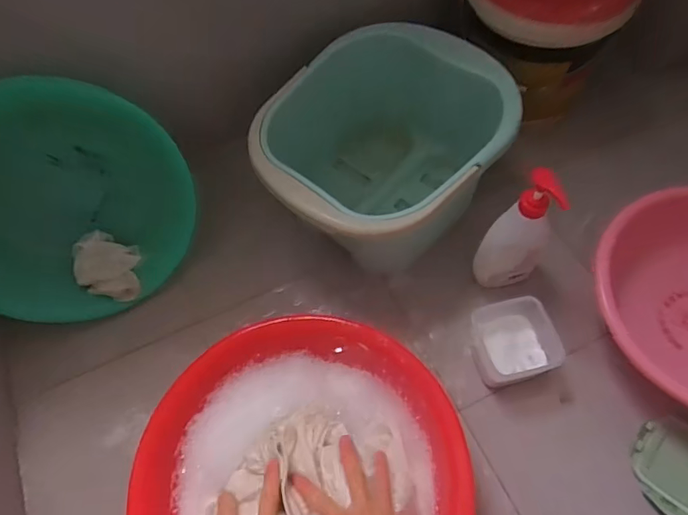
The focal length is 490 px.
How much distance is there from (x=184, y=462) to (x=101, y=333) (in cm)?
28.6

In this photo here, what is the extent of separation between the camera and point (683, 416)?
0.656 metres

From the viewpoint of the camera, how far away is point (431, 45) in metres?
0.738

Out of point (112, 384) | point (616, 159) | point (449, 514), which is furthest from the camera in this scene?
point (616, 159)

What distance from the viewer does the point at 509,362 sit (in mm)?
684

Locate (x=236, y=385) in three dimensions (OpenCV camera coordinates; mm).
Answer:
(-139, 167, 632)

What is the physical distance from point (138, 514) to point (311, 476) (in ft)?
0.640

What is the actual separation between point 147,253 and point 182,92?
10.62 inches

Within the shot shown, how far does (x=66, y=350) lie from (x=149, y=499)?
0.310m

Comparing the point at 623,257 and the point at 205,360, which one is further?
the point at 623,257

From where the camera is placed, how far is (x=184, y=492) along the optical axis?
23.19 inches

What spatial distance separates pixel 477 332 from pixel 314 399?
23.9 centimetres

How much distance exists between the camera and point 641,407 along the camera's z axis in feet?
2.195

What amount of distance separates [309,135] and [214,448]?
0.529m

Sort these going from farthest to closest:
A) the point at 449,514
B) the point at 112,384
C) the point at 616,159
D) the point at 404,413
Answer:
1. the point at 616,159
2. the point at 112,384
3. the point at 404,413
4. the point at 449,514

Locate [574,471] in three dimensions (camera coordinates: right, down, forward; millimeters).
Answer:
(307, 285, 649)

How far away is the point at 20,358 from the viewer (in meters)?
0.721

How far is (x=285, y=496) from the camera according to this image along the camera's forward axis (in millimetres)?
542

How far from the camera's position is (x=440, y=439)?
576 mm

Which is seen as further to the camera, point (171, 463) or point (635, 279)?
point (635, 279)

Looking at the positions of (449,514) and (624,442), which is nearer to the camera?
(449,514)

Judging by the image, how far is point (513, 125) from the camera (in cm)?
65.8

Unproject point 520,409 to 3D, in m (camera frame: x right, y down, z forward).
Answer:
(0.246, 0.212, 0.680)
